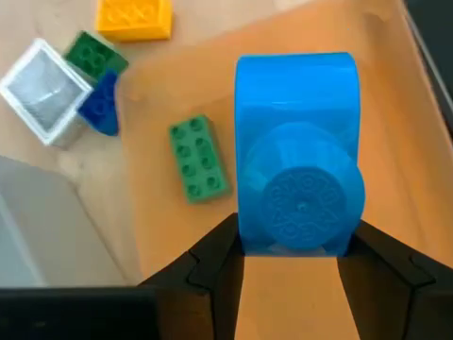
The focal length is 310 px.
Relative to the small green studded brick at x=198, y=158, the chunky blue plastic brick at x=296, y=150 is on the right in the image.
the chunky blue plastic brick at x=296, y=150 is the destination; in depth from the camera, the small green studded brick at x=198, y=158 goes closer
